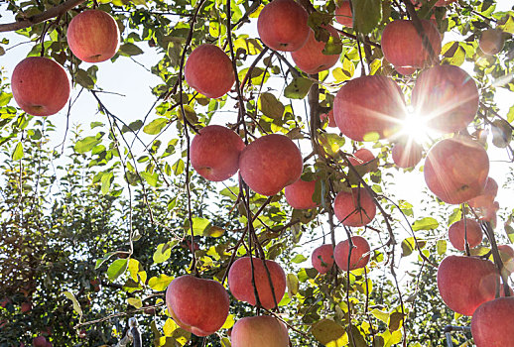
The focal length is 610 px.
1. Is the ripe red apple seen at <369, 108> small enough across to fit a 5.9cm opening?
nope
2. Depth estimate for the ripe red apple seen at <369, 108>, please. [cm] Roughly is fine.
74
